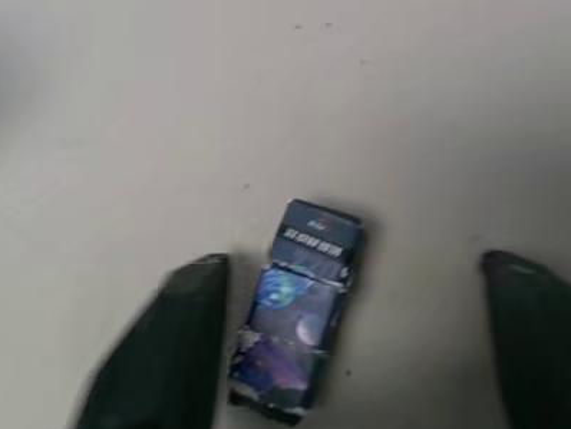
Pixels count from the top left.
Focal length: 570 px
> the camera and pixel (479,180) less than 0.28 m apart?
Yes.
> Range to the tiny dark block at (299,306)? Give it in m. A rough figure will do. Number only.
0.11
> does pixel (0,251) sit closer to the lens than pixel (326,286) does
No.
> Estimate how far from the lens pixel (477,349) is. Give it in m. A rough figure will do. Number only.
0.11
> Say whether pixel (131,413) is located less than 0.035 m from the camera that shot this.
No.
> Could you work out the distance between the tiny dark block at (299,306) and pixel (27,378)? Give it in m. A rough figure will do. Number only.
0.06
